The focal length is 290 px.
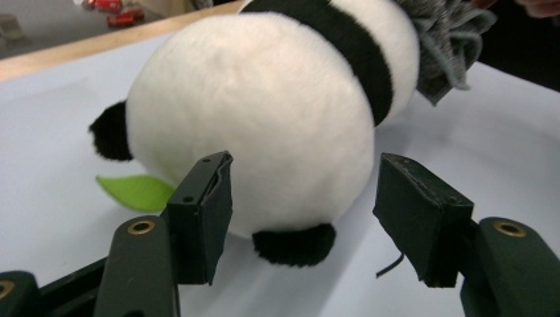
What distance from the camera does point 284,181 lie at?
135mm

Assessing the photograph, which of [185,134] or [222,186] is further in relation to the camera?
[185,134]

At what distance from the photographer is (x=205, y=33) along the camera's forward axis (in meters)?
0.135

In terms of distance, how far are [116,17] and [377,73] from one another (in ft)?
4.874

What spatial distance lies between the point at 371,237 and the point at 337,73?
4.71 inches

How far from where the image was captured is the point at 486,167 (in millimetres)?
277

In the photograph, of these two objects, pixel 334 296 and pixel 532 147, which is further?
pixel 532 147

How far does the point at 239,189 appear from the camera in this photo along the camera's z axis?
136mm

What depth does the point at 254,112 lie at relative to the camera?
125 mm

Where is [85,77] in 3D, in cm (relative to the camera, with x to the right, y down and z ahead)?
(-18.5, -7.7, 26.9)

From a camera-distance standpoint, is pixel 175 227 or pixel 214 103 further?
pixel 214 103

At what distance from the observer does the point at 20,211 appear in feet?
0.564

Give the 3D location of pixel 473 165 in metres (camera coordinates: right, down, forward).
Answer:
(0.186, 0.007, 0.275)

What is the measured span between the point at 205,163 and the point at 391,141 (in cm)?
23.1

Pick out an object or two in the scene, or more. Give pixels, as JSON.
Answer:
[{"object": "small green leaf", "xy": [135, 192]}]

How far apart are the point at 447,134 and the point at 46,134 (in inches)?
14.41

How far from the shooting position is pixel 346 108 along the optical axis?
0.465ft

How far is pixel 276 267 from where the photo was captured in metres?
0.175
